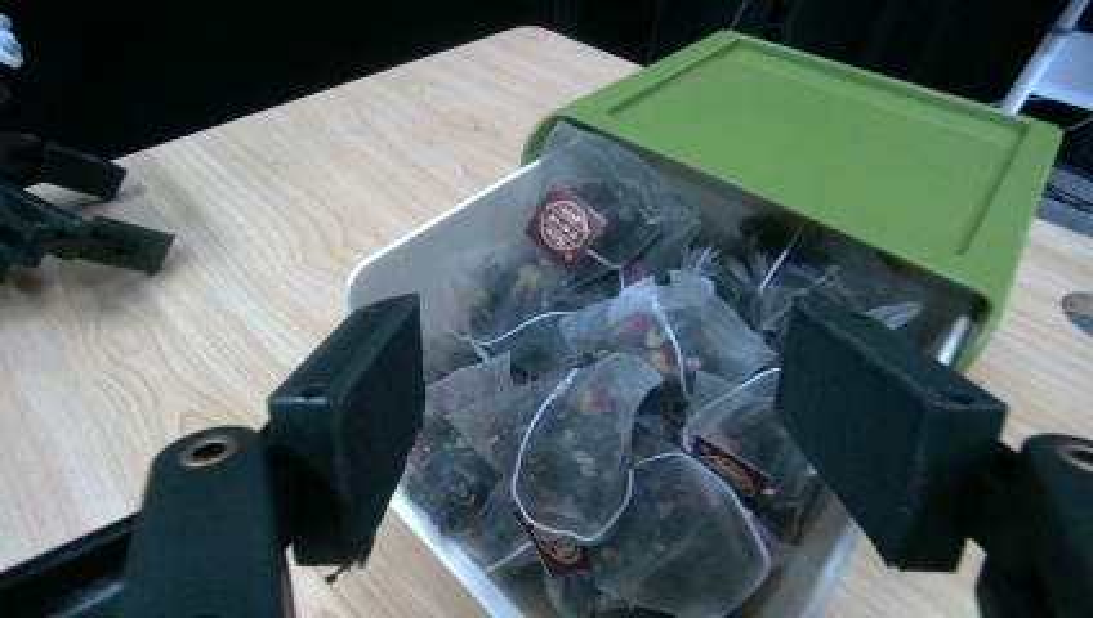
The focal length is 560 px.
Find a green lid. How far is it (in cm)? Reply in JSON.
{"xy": [913, 168], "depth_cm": 18.4}
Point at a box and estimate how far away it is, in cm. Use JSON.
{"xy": [772, 130], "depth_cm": 20.0}
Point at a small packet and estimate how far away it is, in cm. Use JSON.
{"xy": [681, 560], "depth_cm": 13.7}
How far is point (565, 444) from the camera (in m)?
0.144
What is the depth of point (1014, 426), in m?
0.263
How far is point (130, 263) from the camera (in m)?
0.298
